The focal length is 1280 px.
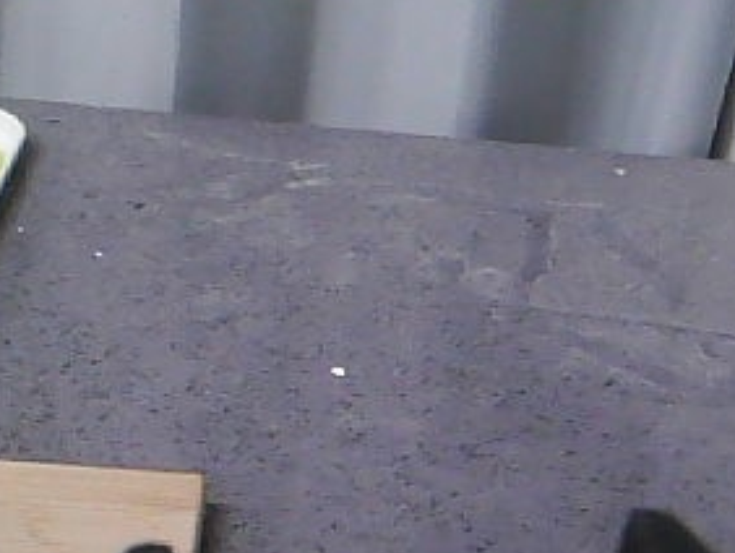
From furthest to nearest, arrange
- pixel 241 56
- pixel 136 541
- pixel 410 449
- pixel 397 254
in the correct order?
pixel 241 56
pixel 397 254
pixel 410 449
pixel 136 541

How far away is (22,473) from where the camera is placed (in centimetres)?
43.2

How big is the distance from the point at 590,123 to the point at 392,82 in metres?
0.12

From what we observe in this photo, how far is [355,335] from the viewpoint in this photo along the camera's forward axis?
557 millimetres

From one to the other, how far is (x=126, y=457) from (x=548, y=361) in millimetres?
189

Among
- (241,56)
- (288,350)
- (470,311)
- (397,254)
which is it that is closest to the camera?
(288,350)

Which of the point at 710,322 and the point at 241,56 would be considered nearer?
the point at 710,322

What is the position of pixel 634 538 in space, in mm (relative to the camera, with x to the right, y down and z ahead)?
(22, 22, 107)

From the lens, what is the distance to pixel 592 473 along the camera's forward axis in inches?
19.34

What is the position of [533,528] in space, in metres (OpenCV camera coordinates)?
(0.060, 0.090, 0.461)

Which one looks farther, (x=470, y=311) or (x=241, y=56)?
(x=241, y=56)

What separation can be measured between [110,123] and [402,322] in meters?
0.24

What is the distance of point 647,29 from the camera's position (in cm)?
73.0

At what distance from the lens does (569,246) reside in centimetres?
64.6

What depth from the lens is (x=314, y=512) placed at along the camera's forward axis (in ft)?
1.50

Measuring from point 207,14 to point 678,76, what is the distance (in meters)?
0.27

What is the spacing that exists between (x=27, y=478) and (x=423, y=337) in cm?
19.5

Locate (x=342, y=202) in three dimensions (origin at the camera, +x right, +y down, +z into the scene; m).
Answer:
(-0.013, -0.039, 0.664)

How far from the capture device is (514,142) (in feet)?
2.48

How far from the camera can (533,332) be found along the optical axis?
1.881ft

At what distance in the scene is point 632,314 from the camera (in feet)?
1.96

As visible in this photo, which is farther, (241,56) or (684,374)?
(241,56)

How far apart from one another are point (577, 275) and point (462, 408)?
133 mm
